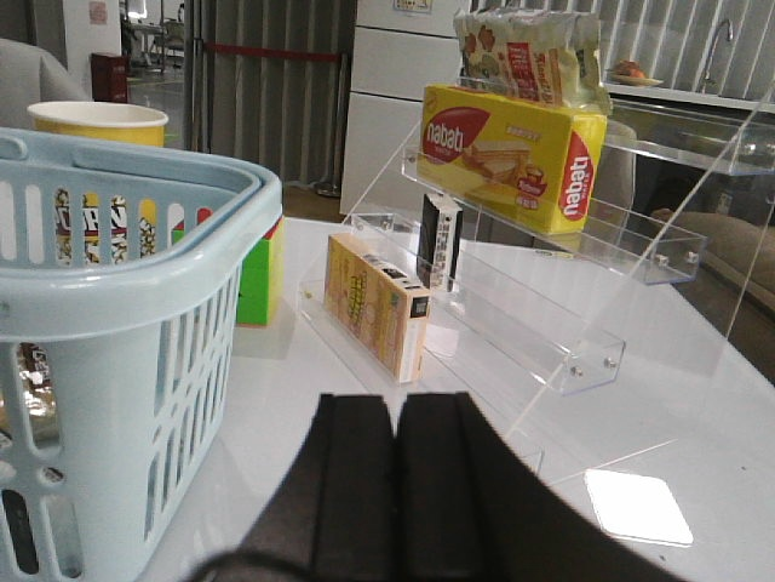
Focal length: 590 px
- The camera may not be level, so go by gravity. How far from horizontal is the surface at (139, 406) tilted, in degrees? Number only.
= 79
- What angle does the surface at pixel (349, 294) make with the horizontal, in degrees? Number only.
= 89
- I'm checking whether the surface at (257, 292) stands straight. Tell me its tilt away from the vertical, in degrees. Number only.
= 5
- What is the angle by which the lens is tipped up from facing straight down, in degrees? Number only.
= 67
